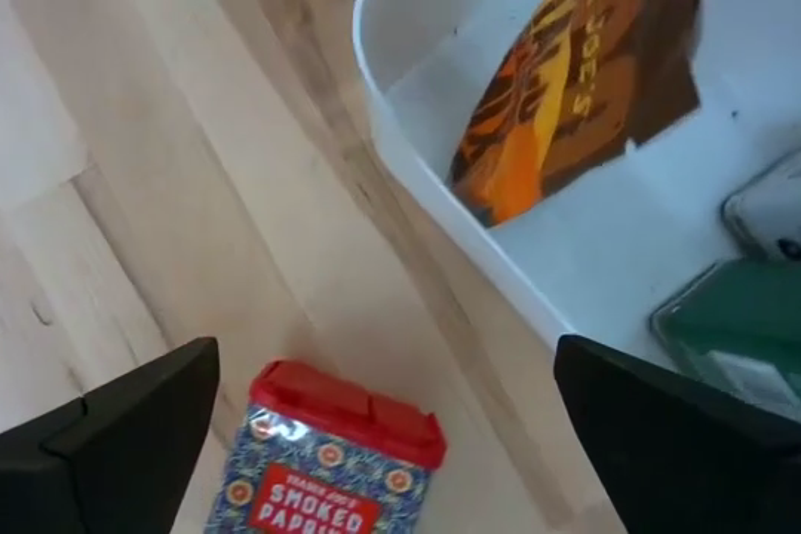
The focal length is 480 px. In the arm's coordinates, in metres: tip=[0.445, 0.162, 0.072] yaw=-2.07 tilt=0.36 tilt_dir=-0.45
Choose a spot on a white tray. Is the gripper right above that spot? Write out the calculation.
White tray: pixel (589, 260)
Spot straight below the gripper: (375, 321)
Error right in the image: about 0.085 m
Error up in the image: about 0.024 m
Image right, in the arm's axes = (cos(yaw), sin(yaw)) = (cos(-2.07), sin(-2.07)) = (-0.479, -0.878)
Image up, in the arm's axes = (-sin(yaw), cos(yaw)) = (0.878, -0.479)
Move = error right * image right + error up * image up = 0.085 * (-0.479, -0.878) + 0.024 * (0.878, -0.479) = (-0.020, -0.086) m
Goal = tip + move = (0.445, 0.162) + (-0.020, -0.086) = (0.425, 0.076) m
Length of the move = sqrt((-0.020)^2 + (-0.086)^2) = 0.088 m
Lined up (within 0.02 m)? 0.088 >= 0.02, so no
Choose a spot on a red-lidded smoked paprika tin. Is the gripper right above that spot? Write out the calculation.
Red-lidded smoked paprika tin: pixel (338, 450)
Spot straight below the gripper: (375, 321)
Error right in the image: about -0.013 m
Error up in the image: about -0.034 m
Image right, in the arm's axes = (cos(yaw), sin(yaw)) = (cos(-2.07), sin(-2.07)) = (-0.479, -0.878)
Image up, in the arm's axes = (-sin(yaw), cos(yaw)) = (0.878, -0.479)
Move = error right * image right + error up * image up = -0.013 * (-0.479, -0.878) + (-0.034) * (0.878, -0.479) = (-0.024, 0.028) m
Goal = tip + move = (0.445, 0.162) + (-0.024, 0.028) = (0.421, 0.190) m
Length of the move = sqrt((-0.024)^2 + 0.028^2) = 0.037 m
Lined up (within 0.02 m)? 0.037 >= 0.02, so no
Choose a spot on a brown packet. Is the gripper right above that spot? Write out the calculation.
Brown packet: pixel (589, 89)
Spot straight below the gripper: (375, 321)
Error right in the image: about 0.037 m
Error up in the image: about 0.055 m
Image right, in the arm's axes = (cos(yaw), sin(yaw)) = (cos(-2.07), sin(-2.07)) = (-0.479, -0.878)
Image up, in the arm's axes = (-sin(yaw), cos(yaw)) = (0.878, -0.479)
Move = error right * image right + error up * image up = 0.037 * (-0.479, -0.878) + 0.055 * (0.878, -0.479) = (0.031, -0.059) m
Goal = tip + move = (0.445, 0.162) + (0.031, -0.059) = (0.476, 0.103) m
Length of the move = sqrt(0.031^2 + (-0.059)^2) = 0.067 m
Lined up (within 0.02 m)? 0.067 >= 0.02, so no
